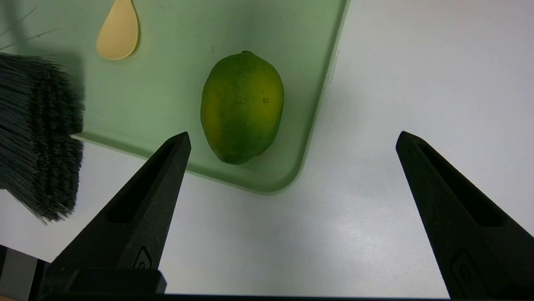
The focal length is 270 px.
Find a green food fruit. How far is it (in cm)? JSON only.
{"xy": [242, 105], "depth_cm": 18.2}
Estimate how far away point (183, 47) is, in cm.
25.0
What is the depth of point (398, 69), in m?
0.228
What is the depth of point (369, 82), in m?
0.232
